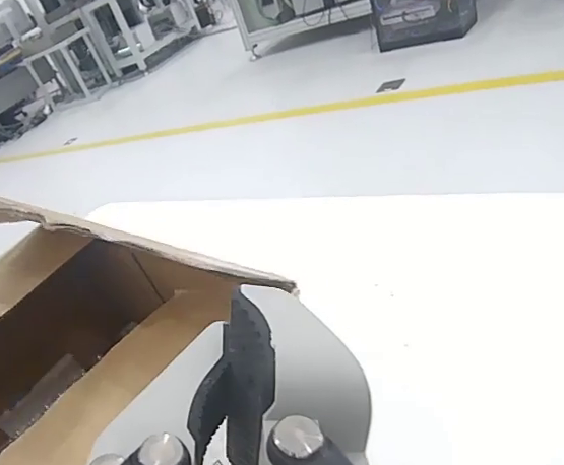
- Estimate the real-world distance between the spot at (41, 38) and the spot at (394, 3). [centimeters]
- 374.3 cm.
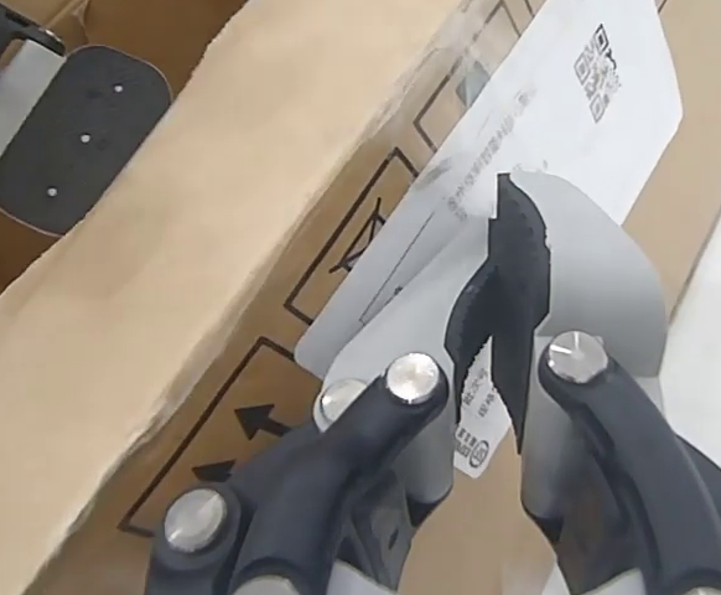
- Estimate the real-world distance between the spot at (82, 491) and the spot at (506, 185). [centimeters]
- 8.3 cm.
